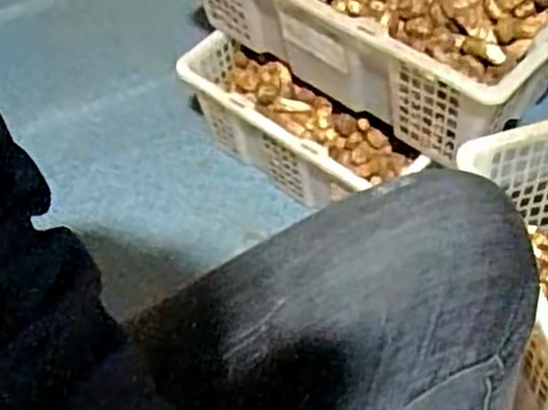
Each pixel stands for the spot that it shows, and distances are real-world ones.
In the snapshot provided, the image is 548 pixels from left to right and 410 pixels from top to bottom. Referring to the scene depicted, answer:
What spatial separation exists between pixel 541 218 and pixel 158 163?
58.7cm

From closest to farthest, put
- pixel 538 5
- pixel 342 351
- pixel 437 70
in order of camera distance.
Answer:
pixel 342 351 → pixel 437 70 → pixel 538 5

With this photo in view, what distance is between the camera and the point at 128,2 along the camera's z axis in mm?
1406

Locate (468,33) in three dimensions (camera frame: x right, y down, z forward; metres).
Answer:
(0.221, -0.195, 0.857)

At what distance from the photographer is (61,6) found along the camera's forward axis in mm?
1423

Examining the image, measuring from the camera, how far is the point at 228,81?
1104 mm

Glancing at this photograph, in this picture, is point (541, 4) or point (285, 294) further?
point (541, 4)

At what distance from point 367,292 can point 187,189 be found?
69.5 centimetres

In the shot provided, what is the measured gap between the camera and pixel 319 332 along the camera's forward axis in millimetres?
444

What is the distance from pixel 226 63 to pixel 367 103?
269 millimetres

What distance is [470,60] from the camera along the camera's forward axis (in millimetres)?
835

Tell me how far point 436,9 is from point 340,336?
56.1 centimetres

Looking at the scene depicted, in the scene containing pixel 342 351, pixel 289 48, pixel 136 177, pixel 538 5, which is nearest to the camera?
pixel 342 351

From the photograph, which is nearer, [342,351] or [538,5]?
[342,351]

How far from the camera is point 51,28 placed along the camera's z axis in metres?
1.38

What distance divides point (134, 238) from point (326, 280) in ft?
2.11

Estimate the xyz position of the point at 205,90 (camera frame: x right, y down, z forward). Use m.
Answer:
(-0.089, -0.150, 1.019)

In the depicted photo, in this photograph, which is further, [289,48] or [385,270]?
[289,48]

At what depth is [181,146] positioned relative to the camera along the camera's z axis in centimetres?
117.2

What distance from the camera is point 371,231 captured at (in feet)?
1.54

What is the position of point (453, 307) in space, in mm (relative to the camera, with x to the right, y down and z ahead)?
(106, 60, 451)

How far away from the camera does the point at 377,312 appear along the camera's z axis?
443mm

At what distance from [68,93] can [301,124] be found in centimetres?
44.9
